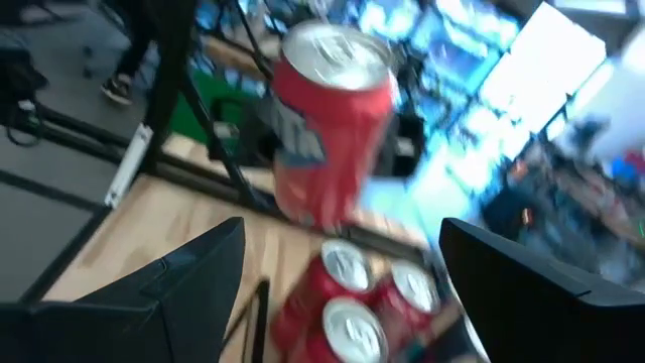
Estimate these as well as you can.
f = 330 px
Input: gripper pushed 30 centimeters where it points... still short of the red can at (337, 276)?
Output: no
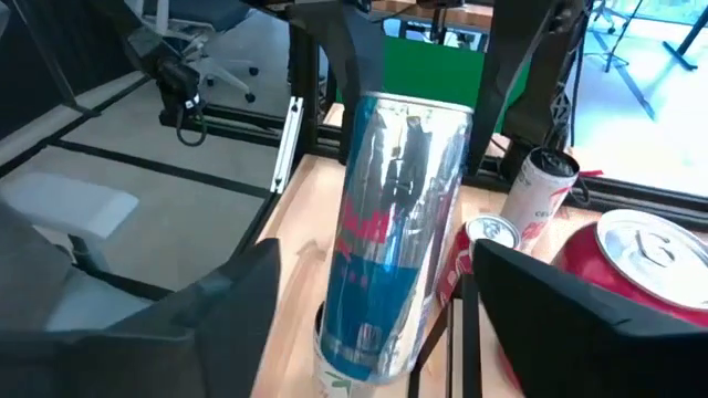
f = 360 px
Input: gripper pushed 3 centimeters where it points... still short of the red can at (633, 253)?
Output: yes
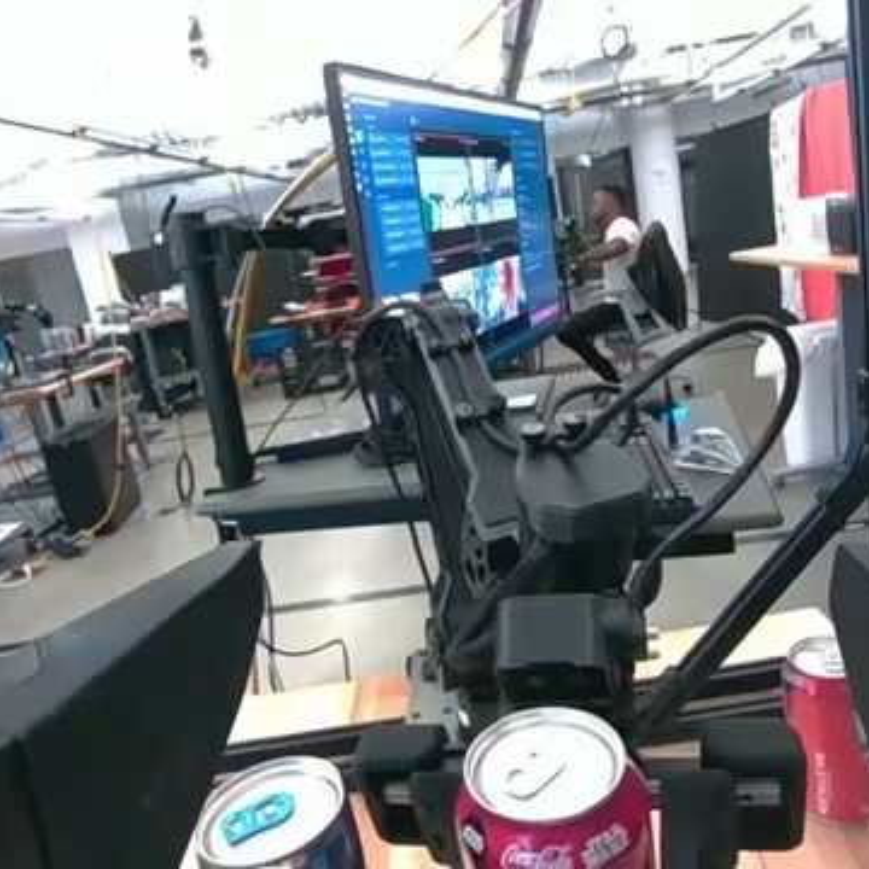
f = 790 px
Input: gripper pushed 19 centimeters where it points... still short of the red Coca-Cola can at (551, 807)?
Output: no
